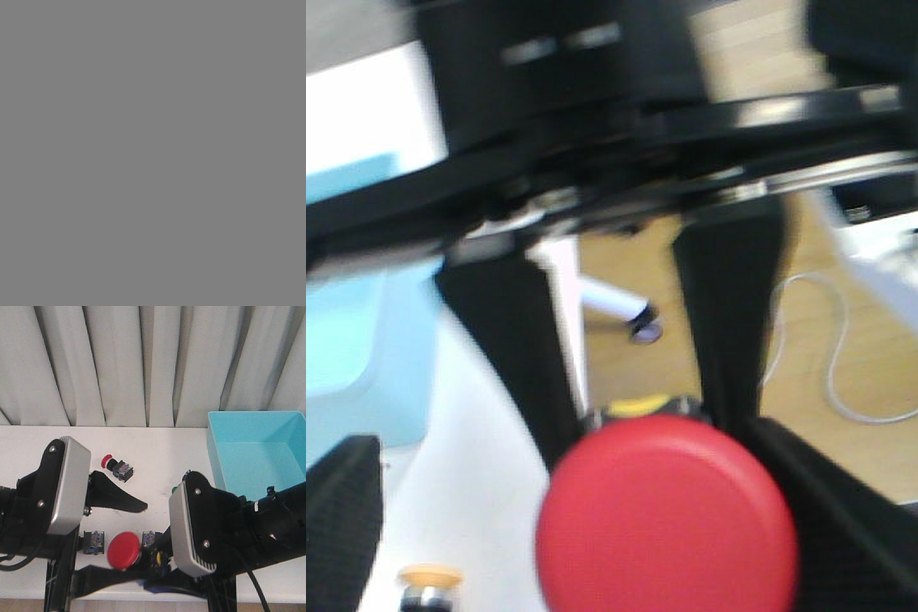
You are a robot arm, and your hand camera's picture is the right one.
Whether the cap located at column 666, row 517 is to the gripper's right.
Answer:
yes
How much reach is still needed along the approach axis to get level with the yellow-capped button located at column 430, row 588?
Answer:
0.151 meters along the approach axis.
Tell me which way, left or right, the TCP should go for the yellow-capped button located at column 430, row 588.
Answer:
From what I can see, left.
